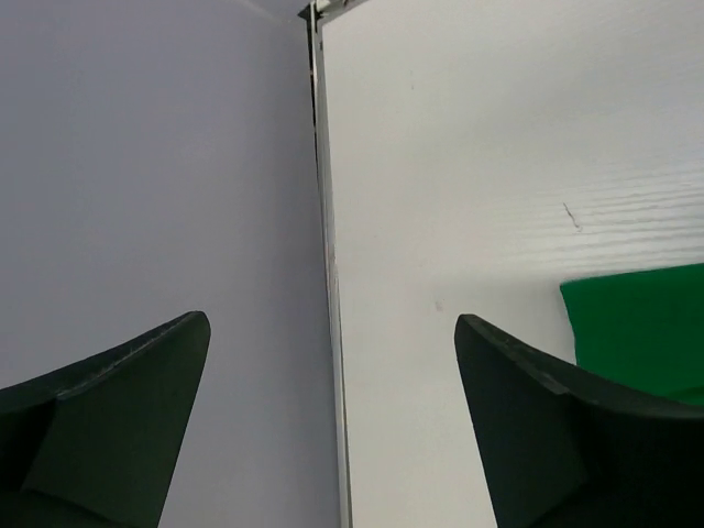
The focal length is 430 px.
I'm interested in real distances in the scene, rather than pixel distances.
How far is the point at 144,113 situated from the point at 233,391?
0.233m

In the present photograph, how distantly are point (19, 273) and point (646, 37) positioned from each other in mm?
383

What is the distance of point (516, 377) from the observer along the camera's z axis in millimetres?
96

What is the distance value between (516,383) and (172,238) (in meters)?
0.298

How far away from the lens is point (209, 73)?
0.365 m

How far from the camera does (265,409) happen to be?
392 mm

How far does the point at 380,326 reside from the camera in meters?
0.355

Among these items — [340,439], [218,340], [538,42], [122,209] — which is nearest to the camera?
[538,42]

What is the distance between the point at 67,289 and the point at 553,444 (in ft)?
0.975

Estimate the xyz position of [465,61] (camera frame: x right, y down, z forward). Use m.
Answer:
(0.082, -0.146, 0.296)

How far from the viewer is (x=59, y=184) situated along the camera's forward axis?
27.7cm

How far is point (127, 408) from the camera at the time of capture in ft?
0.314

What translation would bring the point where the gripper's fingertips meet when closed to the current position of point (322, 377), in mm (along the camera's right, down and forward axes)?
(-20, 92, 290)

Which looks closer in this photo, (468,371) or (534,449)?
(534,449)

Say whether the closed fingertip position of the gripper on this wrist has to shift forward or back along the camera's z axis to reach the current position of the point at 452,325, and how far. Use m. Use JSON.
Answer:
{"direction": "forward", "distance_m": 0.161}

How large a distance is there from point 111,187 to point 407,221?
216 millimetres

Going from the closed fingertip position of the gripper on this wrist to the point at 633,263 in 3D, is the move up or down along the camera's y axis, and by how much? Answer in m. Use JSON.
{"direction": "up", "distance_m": 0.021}

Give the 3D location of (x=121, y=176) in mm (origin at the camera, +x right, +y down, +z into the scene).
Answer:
(-162, -68, 306)

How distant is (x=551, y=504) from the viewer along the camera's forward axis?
0.264ft

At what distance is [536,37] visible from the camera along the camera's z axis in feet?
0.868

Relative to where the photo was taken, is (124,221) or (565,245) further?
(124,221)

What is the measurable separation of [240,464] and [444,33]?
0.380m

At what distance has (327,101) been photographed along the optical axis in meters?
0.384

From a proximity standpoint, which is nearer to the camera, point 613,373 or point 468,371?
point 468,371

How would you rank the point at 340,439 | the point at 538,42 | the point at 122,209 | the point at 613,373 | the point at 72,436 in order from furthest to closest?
the point at 340,439 → the point at 122,209 → the point at 538,42 → the point at 613,373 → the point at 72,436

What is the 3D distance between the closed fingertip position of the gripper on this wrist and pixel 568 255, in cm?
17.7

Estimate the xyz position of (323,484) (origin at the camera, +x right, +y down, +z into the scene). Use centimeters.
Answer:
(-2.4, 21.7, 43.4)
